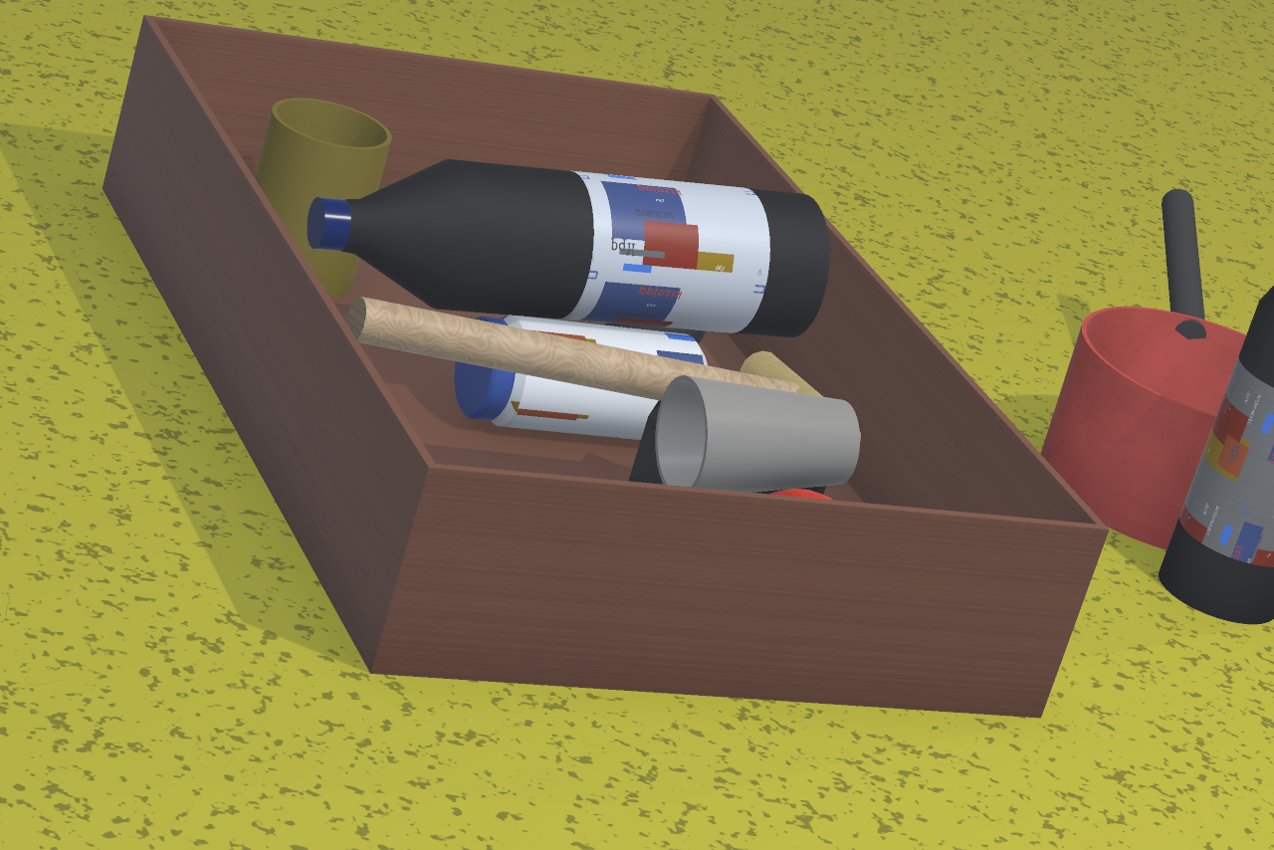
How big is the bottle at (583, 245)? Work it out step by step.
Real size ≈ 31.7 cm
Endpoints: (308, 222), (828, 266)
Apparent size = √((828 - 308)² + (266 - 222)²) = 522 px
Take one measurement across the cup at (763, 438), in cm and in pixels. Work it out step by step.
Real size ≈ 11.4 cm
Endpoints: (655, 428), (859, 447)
Apparent size = √((859 - 655)² + (447 - 428)²) = 205 px
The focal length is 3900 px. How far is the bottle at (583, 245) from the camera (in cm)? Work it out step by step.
Depth = focal length × real size / apparent size = 3900 × 31.7 / 522 = 236.8 cm
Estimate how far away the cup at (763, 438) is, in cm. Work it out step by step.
Depth = focal length × real size / apparent size = 3900 × 11.4 / 205 = 216.9 cm
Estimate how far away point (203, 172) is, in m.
2.304
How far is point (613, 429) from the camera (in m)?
2.316
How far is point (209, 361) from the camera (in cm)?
226.4
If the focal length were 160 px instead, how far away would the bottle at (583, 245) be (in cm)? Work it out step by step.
Depth = focal length × real size / apparent size = 160 × 31.7 / 522 = 9.7 cm
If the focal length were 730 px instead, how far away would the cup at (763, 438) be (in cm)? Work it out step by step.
Depth = focal length × real size / apparent size = 730 × 11.4 / 205 = 40.6 cm
